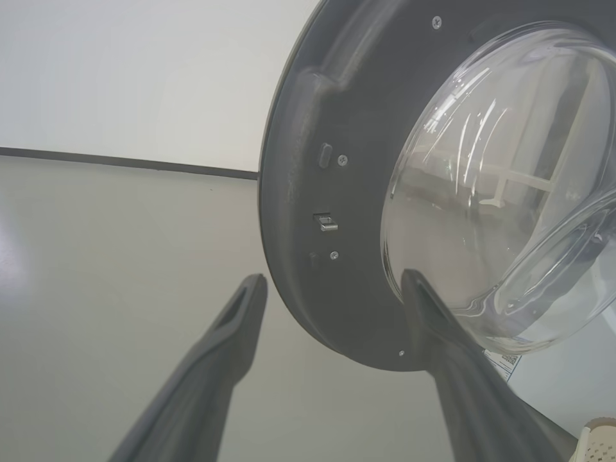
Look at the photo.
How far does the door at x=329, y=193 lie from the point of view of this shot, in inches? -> Around 8.3 in
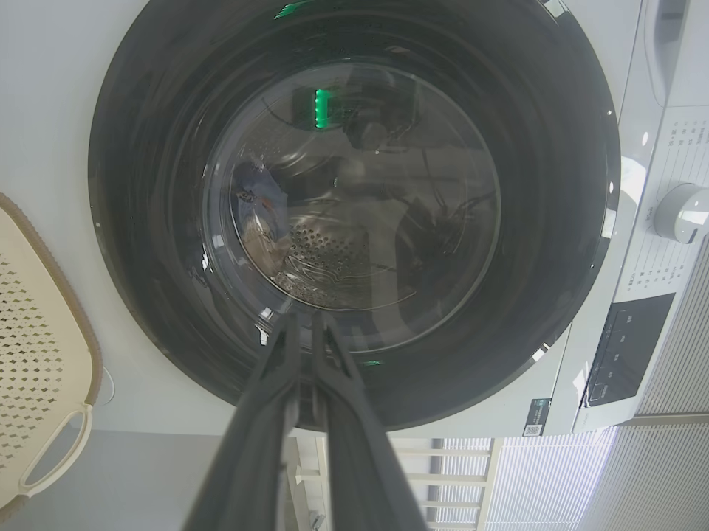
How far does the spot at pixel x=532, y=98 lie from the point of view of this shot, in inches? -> Around 11.3 in
